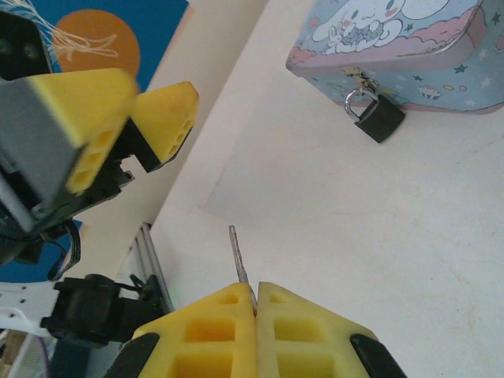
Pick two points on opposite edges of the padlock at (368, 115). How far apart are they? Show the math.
Physical span ≈ 3.1 cm
Edges: (359, 127), (384, 96)
Span in pixels = √((384 - 359)² + (127 - 96)²) = 40 px
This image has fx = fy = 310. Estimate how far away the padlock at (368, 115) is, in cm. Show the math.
Distance from the camera = focal length × physical span / span in pixels = 310 × 3.1 / 40 = 24.0 cm
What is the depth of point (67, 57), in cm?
59.4
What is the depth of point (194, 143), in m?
0.726
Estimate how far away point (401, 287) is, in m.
0.213
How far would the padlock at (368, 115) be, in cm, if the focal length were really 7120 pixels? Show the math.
Distance from the camera = focal length × physical span / span in pixels = 7120 × 3.1 / 40 = 551.8 cm
